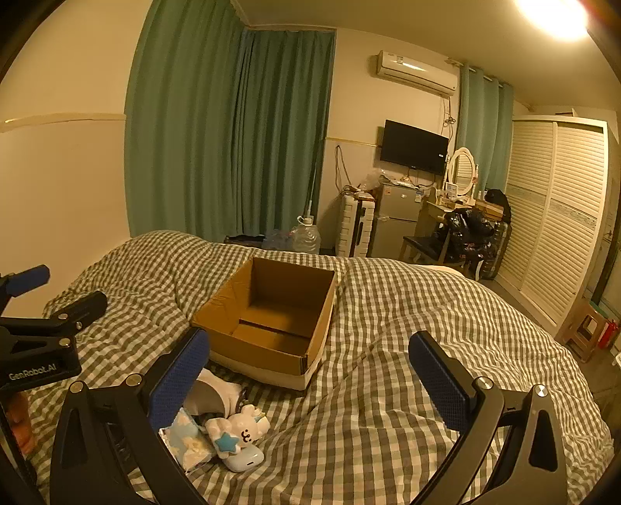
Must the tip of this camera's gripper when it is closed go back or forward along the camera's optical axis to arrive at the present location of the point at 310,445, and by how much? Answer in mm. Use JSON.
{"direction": "forward", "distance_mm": 86}

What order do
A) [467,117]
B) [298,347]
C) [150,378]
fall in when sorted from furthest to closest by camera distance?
[467,117]
[298,347]
[150,378]

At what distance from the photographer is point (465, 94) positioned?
1594 mm

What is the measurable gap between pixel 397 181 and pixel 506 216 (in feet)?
4.27

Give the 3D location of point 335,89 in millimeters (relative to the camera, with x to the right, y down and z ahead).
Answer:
(260, -1686, 1923)

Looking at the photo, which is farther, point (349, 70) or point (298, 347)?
point (349, 70)

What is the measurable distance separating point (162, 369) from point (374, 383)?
1.002 feet

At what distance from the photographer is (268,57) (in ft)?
5.62

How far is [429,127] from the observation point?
6.214 feet

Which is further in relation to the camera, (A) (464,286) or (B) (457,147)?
(B) (457,147)

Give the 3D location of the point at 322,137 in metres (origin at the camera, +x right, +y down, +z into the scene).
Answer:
(0.120, -1.158, 2.050)

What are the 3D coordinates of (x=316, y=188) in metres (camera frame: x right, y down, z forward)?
(0.070, -0.691, 2.228)

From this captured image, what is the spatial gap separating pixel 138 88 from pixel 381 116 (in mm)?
2082

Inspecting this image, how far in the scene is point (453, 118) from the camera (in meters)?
1.79

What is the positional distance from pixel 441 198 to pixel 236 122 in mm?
2017

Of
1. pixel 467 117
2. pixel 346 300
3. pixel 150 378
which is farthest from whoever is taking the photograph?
pixel 467 117

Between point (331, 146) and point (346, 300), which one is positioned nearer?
point (346, 300)

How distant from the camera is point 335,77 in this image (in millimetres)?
1861

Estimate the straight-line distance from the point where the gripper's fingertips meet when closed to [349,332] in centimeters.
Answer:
34.3

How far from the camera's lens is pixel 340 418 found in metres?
0.25

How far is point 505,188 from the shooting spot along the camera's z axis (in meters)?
1.84

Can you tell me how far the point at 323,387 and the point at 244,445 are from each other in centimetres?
16.2

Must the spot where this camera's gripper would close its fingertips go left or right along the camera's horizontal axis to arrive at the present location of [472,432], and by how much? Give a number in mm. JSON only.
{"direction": "right", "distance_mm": 45}

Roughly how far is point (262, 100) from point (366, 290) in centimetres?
219.6

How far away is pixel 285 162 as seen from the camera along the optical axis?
2.13 metres

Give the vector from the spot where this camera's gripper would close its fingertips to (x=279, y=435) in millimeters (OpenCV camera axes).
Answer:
(-41, 195, 125)

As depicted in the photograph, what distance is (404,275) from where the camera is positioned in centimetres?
55.7
